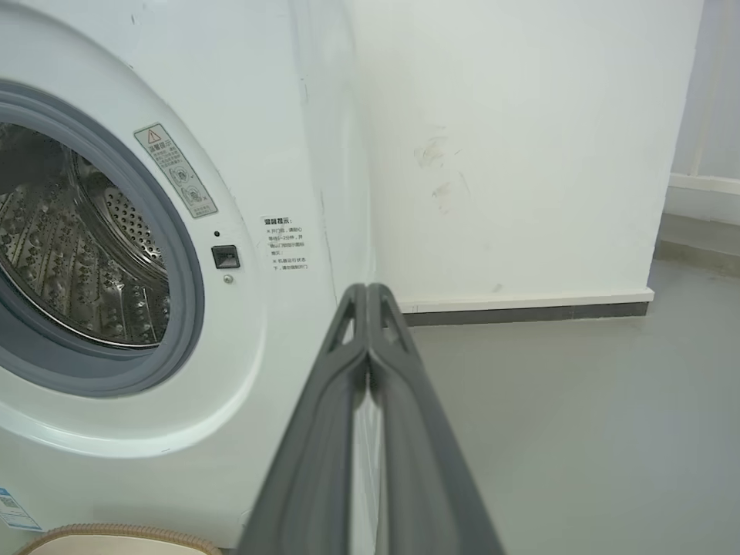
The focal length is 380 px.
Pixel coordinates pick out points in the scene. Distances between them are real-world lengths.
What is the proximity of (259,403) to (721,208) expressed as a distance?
66.11 inches

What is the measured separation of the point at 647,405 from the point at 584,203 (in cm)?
44.8

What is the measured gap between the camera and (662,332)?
3.052ft

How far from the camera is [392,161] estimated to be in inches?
34.89

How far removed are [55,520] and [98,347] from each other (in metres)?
0.303

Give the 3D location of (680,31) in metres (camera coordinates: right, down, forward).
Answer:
(0.608, -0.481, 0.718)

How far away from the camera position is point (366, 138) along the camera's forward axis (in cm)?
85.8

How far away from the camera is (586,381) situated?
2.680 ft

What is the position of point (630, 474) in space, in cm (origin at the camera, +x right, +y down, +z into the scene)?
(42.6, 32.3, 61.7)

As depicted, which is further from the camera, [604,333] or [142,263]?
[604,333]

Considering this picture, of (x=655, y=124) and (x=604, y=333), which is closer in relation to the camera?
(x=655, y=124)

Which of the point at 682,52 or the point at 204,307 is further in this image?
the point at 682,52

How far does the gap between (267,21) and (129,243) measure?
2.261 feet

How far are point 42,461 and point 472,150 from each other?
0.932 metres

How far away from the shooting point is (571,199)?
885mm

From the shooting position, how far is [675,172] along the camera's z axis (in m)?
1.320

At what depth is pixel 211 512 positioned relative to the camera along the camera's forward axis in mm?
502

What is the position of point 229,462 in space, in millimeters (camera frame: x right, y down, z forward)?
(-169, 221, 451)

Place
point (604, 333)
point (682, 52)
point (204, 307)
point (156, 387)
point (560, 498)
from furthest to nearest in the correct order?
point (604, 333) > point (682, 52) > point (560, 498) > point (156, 387) > point (204, 307)

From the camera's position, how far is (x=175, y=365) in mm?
414

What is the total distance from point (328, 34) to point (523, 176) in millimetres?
638

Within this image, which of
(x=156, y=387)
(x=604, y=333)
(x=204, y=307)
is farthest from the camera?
(x=604, y=333)

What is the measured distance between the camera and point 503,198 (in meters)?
0.900
